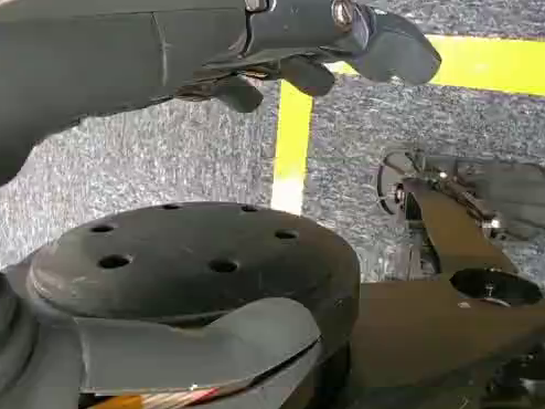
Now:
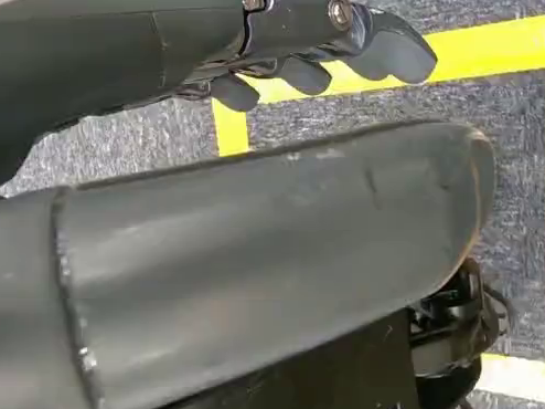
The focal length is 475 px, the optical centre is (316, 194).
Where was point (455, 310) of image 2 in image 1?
[528, 383]
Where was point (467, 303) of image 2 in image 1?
[543, 380]
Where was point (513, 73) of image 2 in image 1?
out of view
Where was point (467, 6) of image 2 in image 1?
out of view
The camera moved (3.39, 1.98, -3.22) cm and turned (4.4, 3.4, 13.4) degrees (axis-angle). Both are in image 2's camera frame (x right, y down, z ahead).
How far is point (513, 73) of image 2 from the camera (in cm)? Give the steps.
Match in image 1: out of view, so can't triangulate
Depth ≈ 57.7 cm
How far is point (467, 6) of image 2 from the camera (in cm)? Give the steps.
Match in image 1: out of view, so can't triangulate
Depth ≈ 58.1 cm
